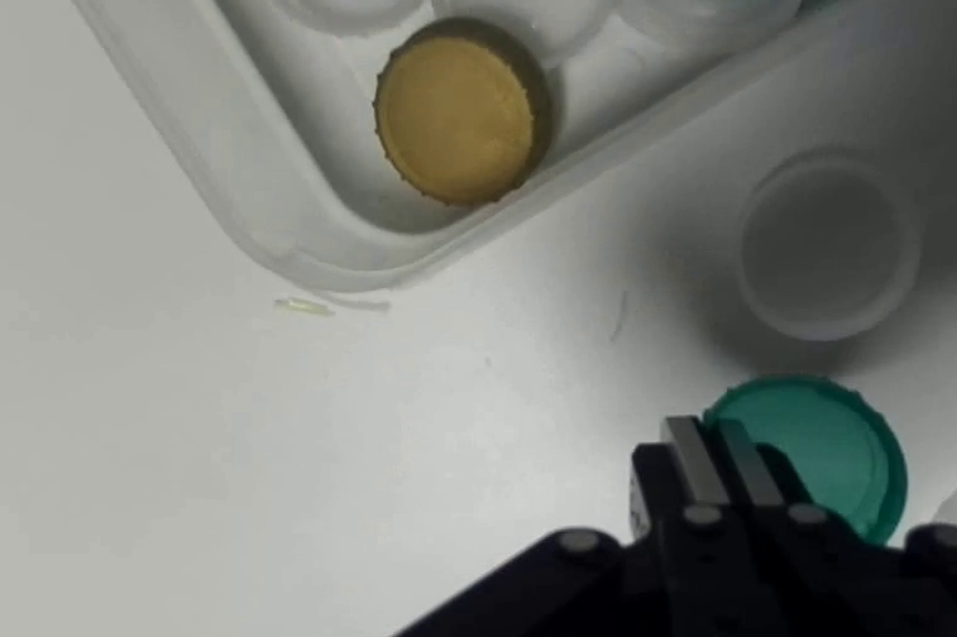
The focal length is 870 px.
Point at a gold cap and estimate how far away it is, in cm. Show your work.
Location: (460, 115)
Edges: (410, 38), (516, 187)
Size in the image = √((516 − 410)² + (187 − 38)²) = 183 px
Real size ≈ 3.8 cm
Depth = focal length × real size / size in the image = 870 × 3.8 / 183 = 18.1 cm
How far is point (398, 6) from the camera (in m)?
0.20
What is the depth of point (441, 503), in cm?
23.2
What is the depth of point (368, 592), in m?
0.24
